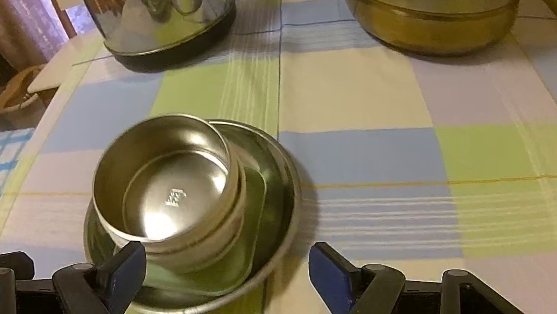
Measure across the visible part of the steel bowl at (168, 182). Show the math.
Physical span ≈ 12.4 cm
Edge pixels: (101, 157), (241, 218)
Span in pixels = √((241 - 101)² + (218 - 157)²) = 153 px
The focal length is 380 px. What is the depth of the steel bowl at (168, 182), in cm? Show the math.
Depth = focal length × physical span / span in pixels = 380 × 12.4 / 153 = 30.8 cm
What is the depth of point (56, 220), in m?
0.41
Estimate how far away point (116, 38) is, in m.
0.52
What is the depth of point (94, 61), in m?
0.64
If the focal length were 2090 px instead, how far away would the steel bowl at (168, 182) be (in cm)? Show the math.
Depth = focal length × physical span / span in pixels = 2090 × 12.4 / 153 = 169.4 cm
